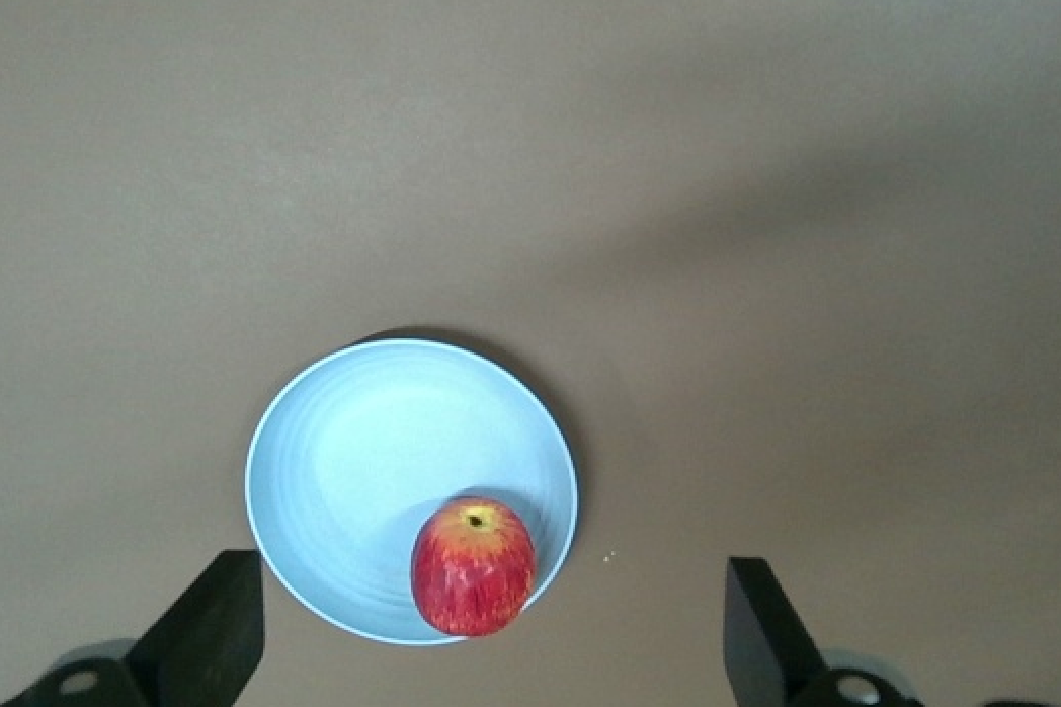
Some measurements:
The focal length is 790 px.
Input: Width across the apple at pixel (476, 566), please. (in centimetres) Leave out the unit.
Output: 7.0
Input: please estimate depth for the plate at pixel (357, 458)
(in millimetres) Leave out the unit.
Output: 482
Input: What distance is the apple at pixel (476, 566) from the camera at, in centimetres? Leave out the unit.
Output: 43.4
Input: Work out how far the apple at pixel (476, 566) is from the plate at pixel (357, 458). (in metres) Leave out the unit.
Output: 0.104
